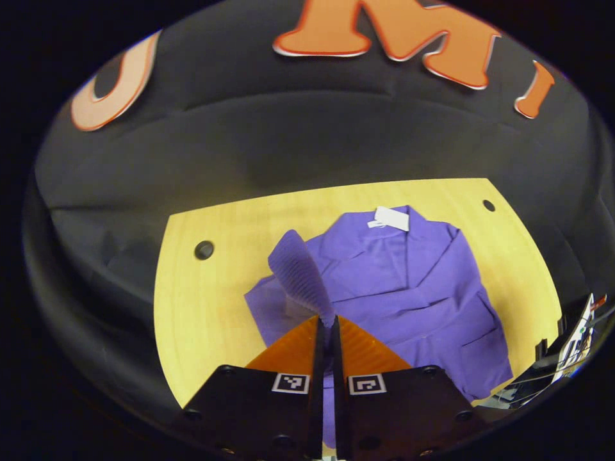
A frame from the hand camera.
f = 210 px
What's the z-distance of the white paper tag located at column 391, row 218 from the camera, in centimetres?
It's roughly 48.2 cm from the lens.

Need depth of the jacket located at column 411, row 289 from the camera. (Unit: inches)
Maybe 14.2 in.

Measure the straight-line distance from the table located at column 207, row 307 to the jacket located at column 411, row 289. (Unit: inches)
About 17.0 in.

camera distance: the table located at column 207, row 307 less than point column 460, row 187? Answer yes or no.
yes

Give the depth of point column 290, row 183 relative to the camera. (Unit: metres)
That's 0.518 m.

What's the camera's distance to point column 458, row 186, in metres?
0.560 m.

